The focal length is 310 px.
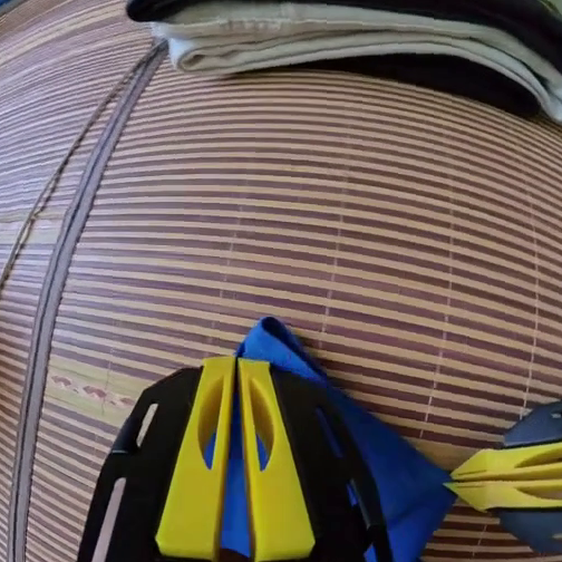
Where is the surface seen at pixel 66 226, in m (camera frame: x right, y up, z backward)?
(-0.301, 0.095, -0.390)

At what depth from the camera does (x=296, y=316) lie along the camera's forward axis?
12.59 inches

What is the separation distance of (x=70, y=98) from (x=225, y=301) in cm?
54.8

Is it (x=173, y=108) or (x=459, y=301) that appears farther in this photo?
(x=173, y=108)

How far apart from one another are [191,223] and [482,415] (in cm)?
38.4

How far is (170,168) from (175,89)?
0.552 feet

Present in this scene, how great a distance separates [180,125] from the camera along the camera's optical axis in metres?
0.419

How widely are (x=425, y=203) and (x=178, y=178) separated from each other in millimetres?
295

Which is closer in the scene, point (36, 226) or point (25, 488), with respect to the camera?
point (25, 488)

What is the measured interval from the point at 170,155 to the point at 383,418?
409 mm

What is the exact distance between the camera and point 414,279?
0.323m

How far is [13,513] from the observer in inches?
10.11

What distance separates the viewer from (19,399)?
0.318m

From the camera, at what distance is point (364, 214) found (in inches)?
13.74

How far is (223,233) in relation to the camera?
14.00 inches

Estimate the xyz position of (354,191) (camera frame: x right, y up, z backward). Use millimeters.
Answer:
(84, 104, -359)

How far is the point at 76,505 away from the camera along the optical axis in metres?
0.269

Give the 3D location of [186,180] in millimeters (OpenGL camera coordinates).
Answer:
(-114, 132, -385)

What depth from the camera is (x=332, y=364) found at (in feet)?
0.990

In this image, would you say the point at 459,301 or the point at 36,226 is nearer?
the point at 459,301

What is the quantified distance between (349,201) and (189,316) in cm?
21.9
